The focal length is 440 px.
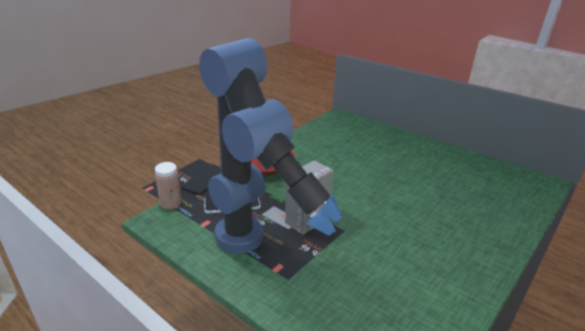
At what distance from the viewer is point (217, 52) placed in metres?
0.82

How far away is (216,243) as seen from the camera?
1085mm

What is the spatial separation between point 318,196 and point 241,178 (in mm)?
239

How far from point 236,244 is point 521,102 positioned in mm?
973

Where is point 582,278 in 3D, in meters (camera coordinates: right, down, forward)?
(1.320, 0.525, 2.125)

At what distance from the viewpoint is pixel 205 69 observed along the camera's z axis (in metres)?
0.86

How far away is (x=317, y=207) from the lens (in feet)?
2.64

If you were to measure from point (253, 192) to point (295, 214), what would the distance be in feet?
0.54

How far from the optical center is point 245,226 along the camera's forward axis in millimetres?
1056

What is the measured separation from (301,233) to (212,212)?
25.7 cm

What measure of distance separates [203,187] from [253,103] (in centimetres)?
54.7

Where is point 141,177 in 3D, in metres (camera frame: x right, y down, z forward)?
(-0.972, 0.079, 2.723)

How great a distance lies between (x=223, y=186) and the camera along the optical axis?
3.198ft

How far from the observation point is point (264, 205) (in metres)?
1.24

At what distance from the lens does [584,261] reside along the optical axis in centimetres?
222.7

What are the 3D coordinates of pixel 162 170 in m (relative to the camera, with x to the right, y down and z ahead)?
(-0.351, 0.013, 1.150)

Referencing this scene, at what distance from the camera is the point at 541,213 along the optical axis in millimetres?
1259
